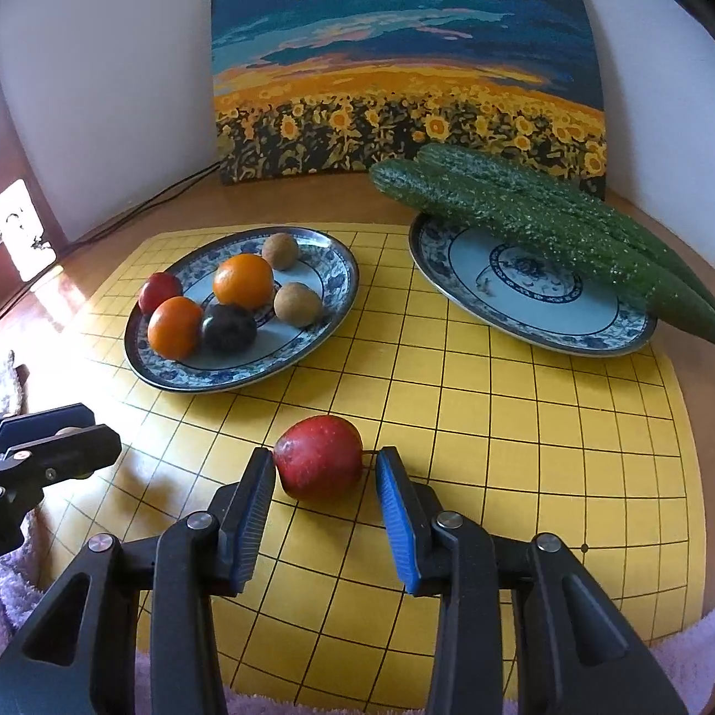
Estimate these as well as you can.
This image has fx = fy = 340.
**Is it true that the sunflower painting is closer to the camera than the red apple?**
No.

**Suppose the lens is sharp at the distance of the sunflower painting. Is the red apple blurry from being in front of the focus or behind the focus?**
In front of the focus.

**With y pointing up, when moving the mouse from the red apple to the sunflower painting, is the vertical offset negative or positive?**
Positive.

